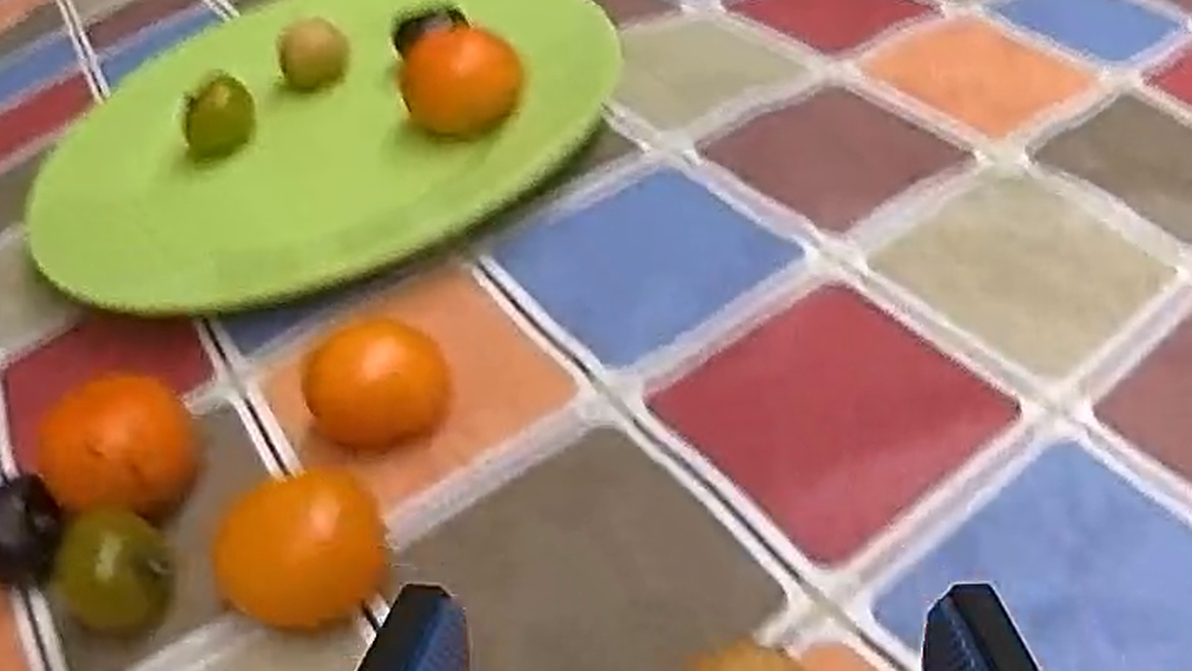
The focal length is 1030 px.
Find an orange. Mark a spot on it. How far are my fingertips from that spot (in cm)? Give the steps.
Where the fingertips would meet: at (704, 613), depth ≈ 12.9 cm
Orange: at (368, 379), depth ≈ 22.8 cm
Ahead = object depth − fingertip depth = 22.8 − 12.9 = 9.9 cm
Right of the fingertips ≈ -7.6 cm
Down from the fingertips ≈ -2.5 cm
Straight-line distance = √(ahead² + right² + down²) = √(9.9² + (-7.6)² + (-2.5)²) = 12.7 cm
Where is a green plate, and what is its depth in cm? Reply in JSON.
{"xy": [331, 191], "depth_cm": 32.1}
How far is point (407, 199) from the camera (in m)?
0.311
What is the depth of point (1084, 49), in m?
0.365
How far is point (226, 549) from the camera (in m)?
0.194
